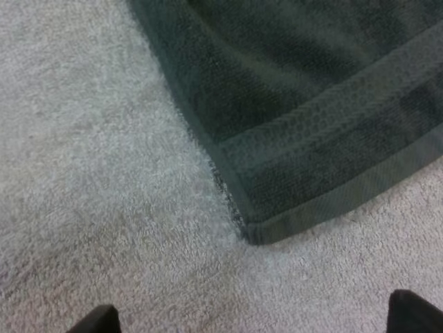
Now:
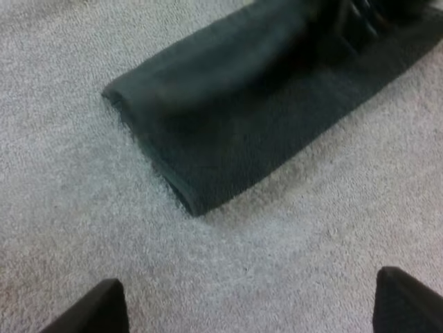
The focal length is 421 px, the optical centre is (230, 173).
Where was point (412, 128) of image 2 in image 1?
out of view
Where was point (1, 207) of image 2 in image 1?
out of view
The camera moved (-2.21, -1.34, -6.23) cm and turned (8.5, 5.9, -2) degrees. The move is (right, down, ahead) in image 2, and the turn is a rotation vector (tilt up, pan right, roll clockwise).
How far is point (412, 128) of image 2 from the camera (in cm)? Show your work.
Same point in image 1: out of view, so can't triangulate
Depth ≈ 36.8 cm
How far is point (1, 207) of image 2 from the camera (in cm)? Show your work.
Same point in image 1: out of view, so can't triangulate
Depth ≈ 27.9 cm
